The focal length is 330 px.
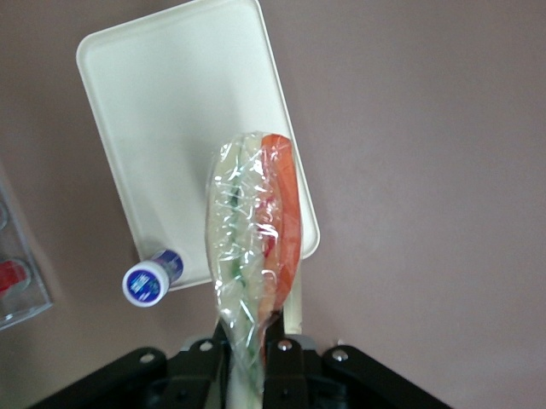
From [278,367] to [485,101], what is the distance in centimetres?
48.4

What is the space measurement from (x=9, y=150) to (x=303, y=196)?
0.44m

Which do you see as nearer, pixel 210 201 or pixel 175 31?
pixel 210 201

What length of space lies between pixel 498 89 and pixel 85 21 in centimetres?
57.4

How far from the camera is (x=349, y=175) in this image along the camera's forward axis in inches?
18.24

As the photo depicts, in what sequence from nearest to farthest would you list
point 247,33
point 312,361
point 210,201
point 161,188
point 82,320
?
point 312,361 < point 210,201 < point 247,33 < point 161,188 < point 82,320

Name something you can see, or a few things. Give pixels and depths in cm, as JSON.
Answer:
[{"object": "tray", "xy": [182, 129], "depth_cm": 46.5}, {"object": "blue-capped jar", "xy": [150, 279], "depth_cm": 41.0}, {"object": "sandwich", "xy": [254, 231], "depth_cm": 13.4}]

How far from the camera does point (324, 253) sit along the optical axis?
48.0cm

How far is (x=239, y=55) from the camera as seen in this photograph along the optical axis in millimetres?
448

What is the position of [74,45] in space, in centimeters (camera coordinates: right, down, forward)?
(-28.5, -22.5, 45.9)

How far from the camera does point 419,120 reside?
1.471 ft

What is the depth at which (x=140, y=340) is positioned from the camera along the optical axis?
51.5cm

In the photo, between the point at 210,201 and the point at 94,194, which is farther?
the point at 94,194

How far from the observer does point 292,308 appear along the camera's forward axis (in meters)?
0.16

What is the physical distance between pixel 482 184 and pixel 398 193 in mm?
116

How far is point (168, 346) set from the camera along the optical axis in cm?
51.4

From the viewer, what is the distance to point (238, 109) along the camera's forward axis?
1.499ft

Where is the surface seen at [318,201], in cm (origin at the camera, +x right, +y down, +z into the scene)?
(6.0, -0.5, 47.0)
